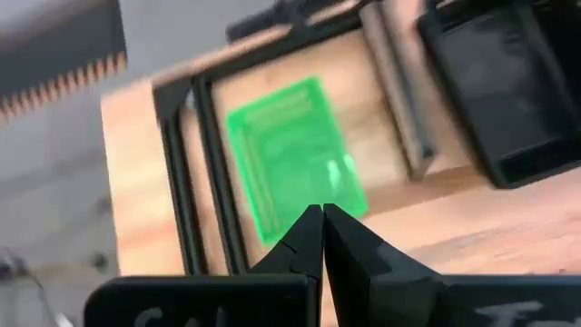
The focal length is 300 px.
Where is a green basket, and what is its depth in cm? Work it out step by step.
Location: (295, 164)
Edge pixels: (240, 177), (343, 144)
Span in pixels = sqrt((343 - 240)^2 + (177 - 144)^2) = 108 px
Real span: about 12.0 cm
Depth = focal length * real span / span in pixels = 300 * 12.0 / 108 = 33.3 cm
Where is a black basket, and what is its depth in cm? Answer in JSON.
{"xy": [495, 63], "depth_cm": 28.2}
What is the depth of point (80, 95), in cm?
148.2
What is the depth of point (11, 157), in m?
1.507
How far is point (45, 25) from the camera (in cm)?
175.3
